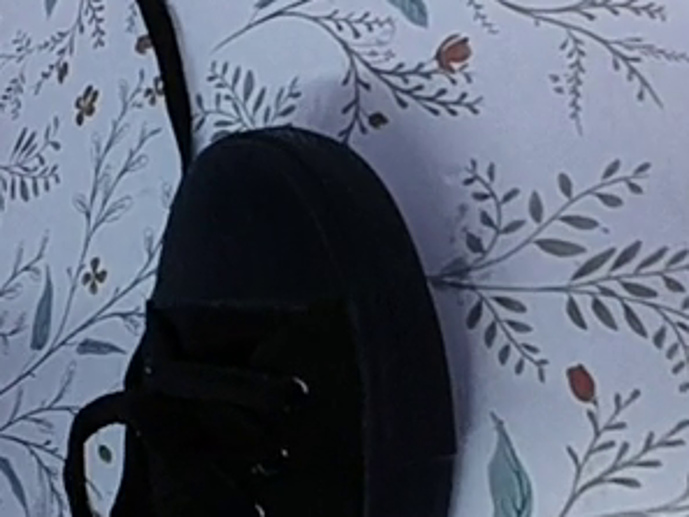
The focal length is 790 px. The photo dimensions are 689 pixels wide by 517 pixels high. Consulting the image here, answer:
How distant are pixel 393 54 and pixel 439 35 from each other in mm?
16

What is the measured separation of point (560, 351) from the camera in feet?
0.623

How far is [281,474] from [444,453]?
4.0 cm

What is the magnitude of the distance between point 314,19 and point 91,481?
18.4cm

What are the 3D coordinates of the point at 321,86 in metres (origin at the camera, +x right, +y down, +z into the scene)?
(-0.007, -0.055, 0.251)

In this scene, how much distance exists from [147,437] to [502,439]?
92 millimetres

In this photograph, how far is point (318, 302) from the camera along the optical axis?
183 mm

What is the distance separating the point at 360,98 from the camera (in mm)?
241

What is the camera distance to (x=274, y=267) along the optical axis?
7.57 inches

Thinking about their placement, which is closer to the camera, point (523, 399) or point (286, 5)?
point (523, 399)

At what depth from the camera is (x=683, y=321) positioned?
174 mm

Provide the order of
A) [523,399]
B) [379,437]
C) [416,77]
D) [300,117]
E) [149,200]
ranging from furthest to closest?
1. [149,200]
2. [300,117]
3. [416,77]
4. [523,399]
5. [379,437]

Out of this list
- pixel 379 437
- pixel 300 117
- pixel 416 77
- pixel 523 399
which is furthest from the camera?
pixel 300 117

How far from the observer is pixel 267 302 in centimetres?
19.1

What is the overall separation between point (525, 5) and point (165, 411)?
15.0 centimetres

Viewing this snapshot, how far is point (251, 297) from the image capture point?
7.65 inches

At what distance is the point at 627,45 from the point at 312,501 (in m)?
0.141

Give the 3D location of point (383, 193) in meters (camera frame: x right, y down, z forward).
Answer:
(0.010, -0.017, 0.201)

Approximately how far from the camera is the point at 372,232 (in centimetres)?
19.1

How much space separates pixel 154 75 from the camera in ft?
0.989

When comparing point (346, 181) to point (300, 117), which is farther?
point (300, 117)

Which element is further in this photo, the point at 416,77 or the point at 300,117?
the point at 300,117

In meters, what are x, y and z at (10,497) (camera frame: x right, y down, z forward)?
(-0.143, 0.100, 0.305)
